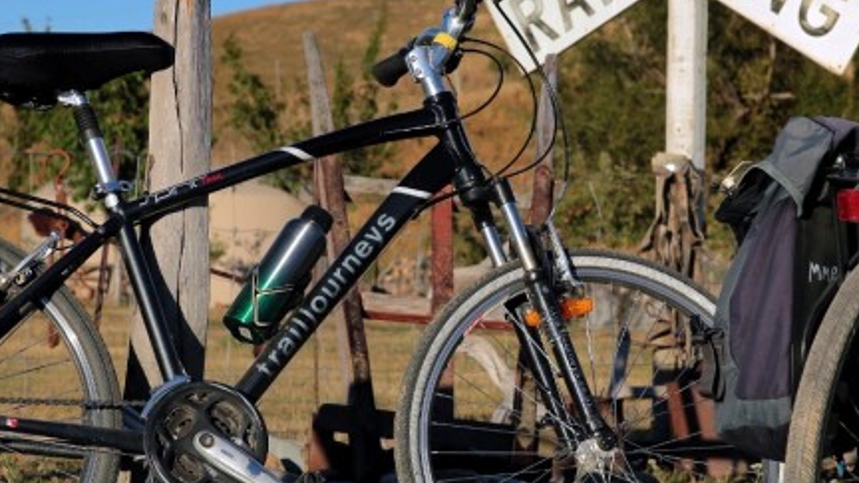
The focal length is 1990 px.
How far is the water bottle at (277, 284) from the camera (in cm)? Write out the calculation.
Opposite edges: (327, 212), (236, 340)
Physical span ≈ 38.3 cm
Span in the image = √((327 - 236)² + (340 - 212)²) = 157 px
Distance from the camera = focal length · physical span / span in the image = 1990 · 38.3 / 157 = 485.5 cm
